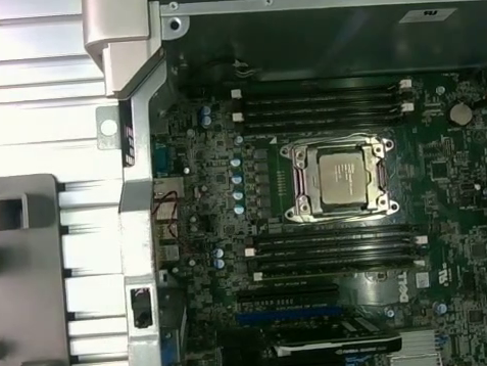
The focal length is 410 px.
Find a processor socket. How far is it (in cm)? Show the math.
Position in the image: (339, 172)
Endpoints: (293, 181), (384, 175)
Span in pixels = sqrt((384 - 293)**2 + (181 - 175)**2) = 91 px
Actual span ~ 8.2 cm
Distance from the camera = focal length * actual span / span in pixels = 410 * 8.2 / 91 = 36.9 cm
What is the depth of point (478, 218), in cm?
36.2
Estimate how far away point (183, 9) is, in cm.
21.2
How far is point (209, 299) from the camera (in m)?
0.354
